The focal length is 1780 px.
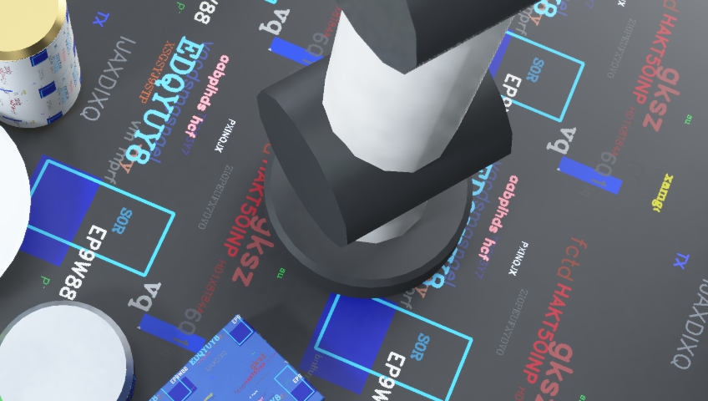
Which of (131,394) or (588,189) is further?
(588,189)

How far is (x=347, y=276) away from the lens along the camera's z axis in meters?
1.081

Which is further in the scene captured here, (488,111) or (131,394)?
(131,394)

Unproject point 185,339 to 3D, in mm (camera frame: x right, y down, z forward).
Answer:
(-104, 86, 1098)

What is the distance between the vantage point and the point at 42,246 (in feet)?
3.641

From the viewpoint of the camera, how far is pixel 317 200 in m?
0.989

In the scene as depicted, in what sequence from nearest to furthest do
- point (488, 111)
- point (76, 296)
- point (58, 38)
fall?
point (488, 111), point (58, 38), point (76, 296)

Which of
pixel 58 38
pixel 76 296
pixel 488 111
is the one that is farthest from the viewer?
pixel 76 296

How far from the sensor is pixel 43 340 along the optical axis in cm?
105.6

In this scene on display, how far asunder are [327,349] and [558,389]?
146mm

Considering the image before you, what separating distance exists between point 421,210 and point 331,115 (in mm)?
156

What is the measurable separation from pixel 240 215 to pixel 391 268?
10.8 cm

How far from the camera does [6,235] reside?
109.3 cm

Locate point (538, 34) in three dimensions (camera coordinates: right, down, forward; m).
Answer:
(0.122, -0.110, 1.177)

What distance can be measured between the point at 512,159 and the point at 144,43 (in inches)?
9.87

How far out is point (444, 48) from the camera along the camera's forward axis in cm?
69.4

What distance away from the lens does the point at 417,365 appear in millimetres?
1103

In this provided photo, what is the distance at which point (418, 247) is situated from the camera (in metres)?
1.090

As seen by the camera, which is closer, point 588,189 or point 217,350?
point 217,350

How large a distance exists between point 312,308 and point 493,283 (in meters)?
0.115

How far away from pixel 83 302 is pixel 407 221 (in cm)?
20.9

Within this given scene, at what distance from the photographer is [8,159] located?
3.608ft

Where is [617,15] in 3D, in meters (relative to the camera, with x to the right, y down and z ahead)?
(0.176, -0.123, 1.185)
